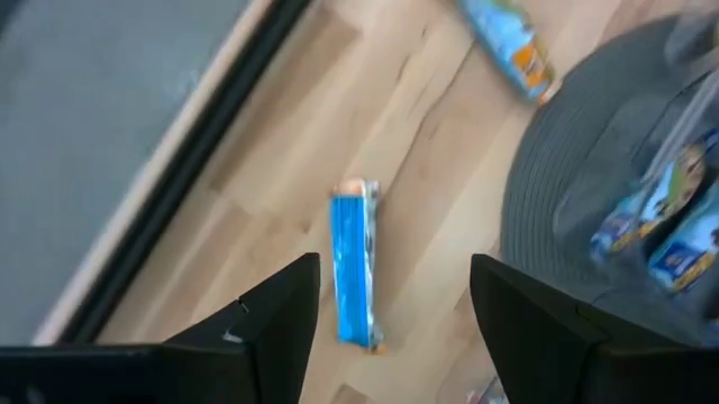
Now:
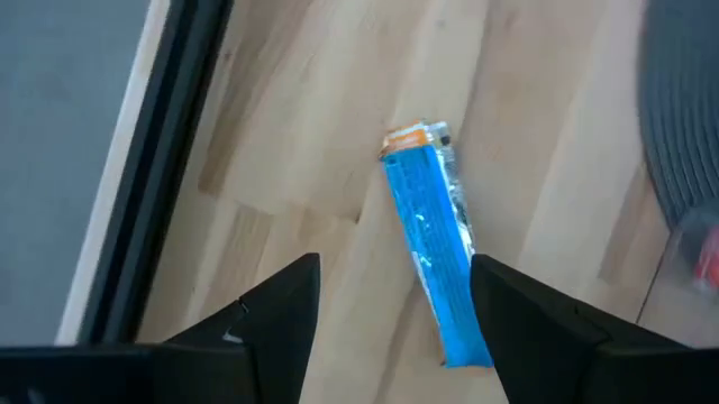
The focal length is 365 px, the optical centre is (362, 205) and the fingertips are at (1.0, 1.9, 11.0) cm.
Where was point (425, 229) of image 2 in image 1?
[344, 248]
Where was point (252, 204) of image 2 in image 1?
[240, 205]
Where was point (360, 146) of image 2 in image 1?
[321, 183]
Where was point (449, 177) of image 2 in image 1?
[368, 220]
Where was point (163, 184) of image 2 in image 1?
[187, 180]
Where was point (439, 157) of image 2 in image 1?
[365, 206]
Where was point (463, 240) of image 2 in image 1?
[365, 262]
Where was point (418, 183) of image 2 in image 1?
[347, 218]
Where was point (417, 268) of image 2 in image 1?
[334, 272]
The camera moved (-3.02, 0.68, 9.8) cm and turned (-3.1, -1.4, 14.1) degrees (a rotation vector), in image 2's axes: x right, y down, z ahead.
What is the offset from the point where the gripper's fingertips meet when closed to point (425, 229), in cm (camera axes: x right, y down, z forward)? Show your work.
In image 1: (344, 248)
Lens distortion: small
Without the rotation = (344, 248) rotated by (3.1, 1.4, -14.1) degrees = (361, 230)
Parallax in x = 361 - 425 = -64 px
Pixels from centre = 361 - 362 = -1 px
Depth = (focal length * move right - pixels from centre * move ahead) / parallax = (365 * (-3.02) - (-1) * 9.8) / (-64) = (-1102.3 - (-9.8)) / (-64) = -1092.5 / (-64) = 17.1 cm
Right of the camera = (x - centre x) * depth / focal length = (425 - 362) * 17.1 / 365 = 3.0 cm
Down from the camera = (y - centre y) * depth / focal length = (229 - 205) * 17.1 / 365 = 1.1 cm
Offset = (right, down, depth) - fingertips = (3.0, 1.1, 17.1) - (1.0, 1.9, 11.0) = (2.0, -0.8, 6.1) cm
Between the fingers? no
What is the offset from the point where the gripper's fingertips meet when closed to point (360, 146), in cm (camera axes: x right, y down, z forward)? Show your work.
In image 1: (321, 183)
Lens distortion: small
Without the rotation = (321, 183) rotated by (3.1, 1.4, -14.1) degrees = (323, 173)
Parallax in x = 323 - 360 = -37 px
Pixels from centre = 323 - 362 = -39 px
Depth = (focal length * move right - pixels from centre * move ahead) / parallax = (365 * (-3.02) - (-39) * 9.8) / (-37) = (-1102.3 - (-382.2)) / (-37) = -720.1 / (-37) = 19.5 cm
Right of the camera = (x - centre x) * depth / focal length = (360 - 362) * 19.5 / 365 = -0.1 cm
Down from the camera = (y - centre y) * depth / focal length = (146 - 205) * 19.5 / 365 = -3.2 cm
Offset = (right, down, depth) - fingertips = (-0.1, -3.2, 19.5) - (1.0, 1.9, 11.0) = (-1.1, -5.1, 8.5) cm
Between the fingers? no
